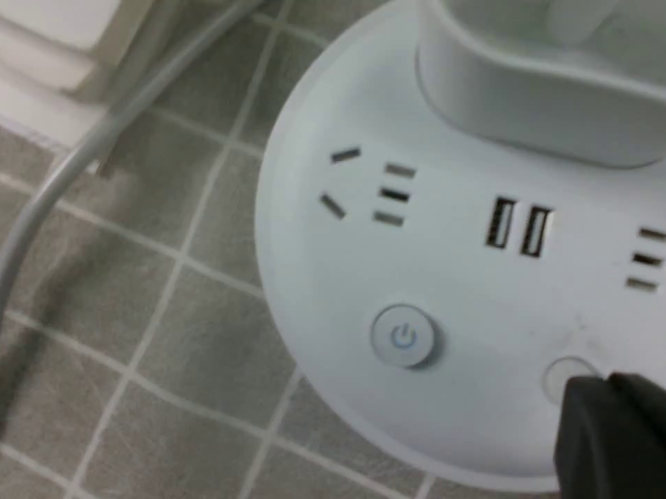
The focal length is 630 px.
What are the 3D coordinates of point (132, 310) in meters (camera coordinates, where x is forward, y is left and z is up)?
(0.194, 0.060, -0.018)

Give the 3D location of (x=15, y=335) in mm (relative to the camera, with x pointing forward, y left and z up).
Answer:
(198, 96, -26)

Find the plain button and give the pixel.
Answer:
[557,375]

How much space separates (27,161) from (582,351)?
169 mm

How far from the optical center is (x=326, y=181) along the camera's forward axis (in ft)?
0.518

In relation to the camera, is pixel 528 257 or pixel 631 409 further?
pixel 528 257

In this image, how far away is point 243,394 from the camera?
0.190 m

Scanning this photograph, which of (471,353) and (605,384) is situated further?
(471,353)

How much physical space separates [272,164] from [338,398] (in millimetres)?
62

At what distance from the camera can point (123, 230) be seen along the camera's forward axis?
19.5 cm

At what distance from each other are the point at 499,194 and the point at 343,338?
52mm

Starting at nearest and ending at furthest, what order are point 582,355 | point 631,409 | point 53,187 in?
point 631,409 → point 582,355 → point 53,187

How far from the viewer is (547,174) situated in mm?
151

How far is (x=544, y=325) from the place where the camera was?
0.150 meters

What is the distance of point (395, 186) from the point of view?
155 mm

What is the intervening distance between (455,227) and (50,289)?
0.124 m

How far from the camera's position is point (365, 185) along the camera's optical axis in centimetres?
15.6

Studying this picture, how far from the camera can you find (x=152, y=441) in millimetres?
192

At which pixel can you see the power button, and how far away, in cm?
(402, 336), 15.2 cm
